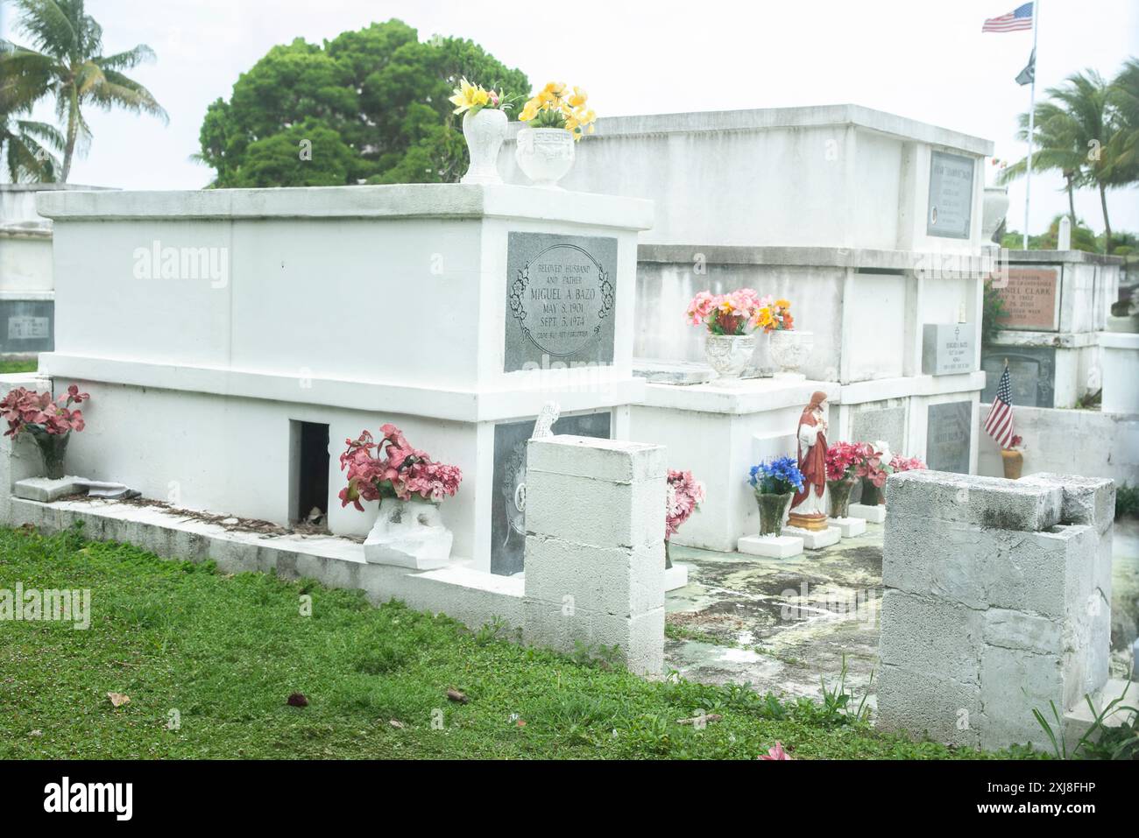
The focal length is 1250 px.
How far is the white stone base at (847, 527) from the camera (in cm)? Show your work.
Edges: (829, 525), (866, 525)
Real span ≈ 33.9 cm
Span in the image = 866 − 829 = 37 px
Depth = focal length × real span / span in the image = 1250 × 33.9 / 37 = 1145.3 cm
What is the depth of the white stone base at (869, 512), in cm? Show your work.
Edges: (849, 513), (885, 514)
Real span ≈ 35.6 cm
Span in the image = √((885 − 849)² + (514 − 513)²) = 36 px
Depth = focal length × real span / span in the image = 1250 × 35.6 / 36 = 1236.1 cm
